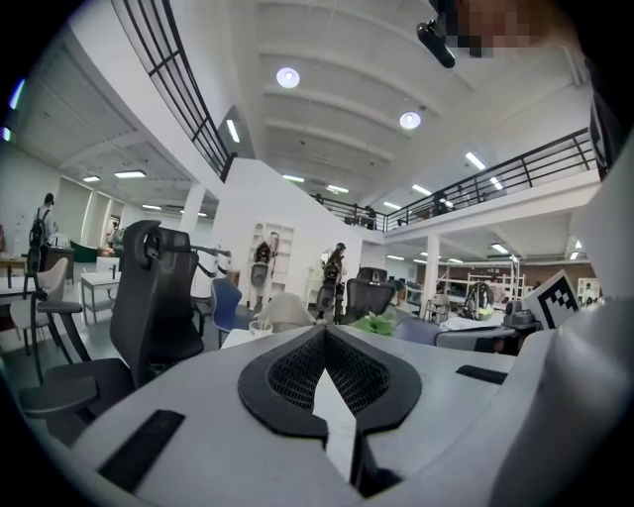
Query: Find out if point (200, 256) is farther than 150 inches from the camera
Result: No
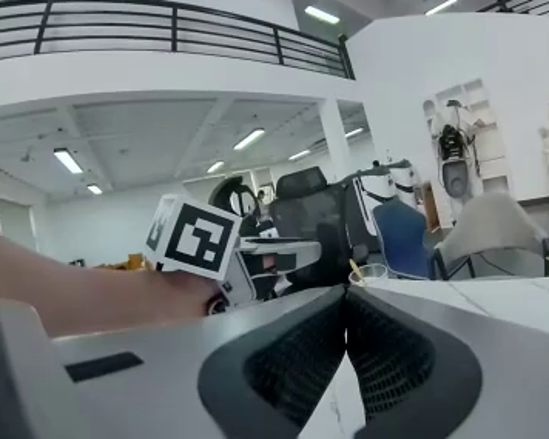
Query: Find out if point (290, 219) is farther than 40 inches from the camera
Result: Yes
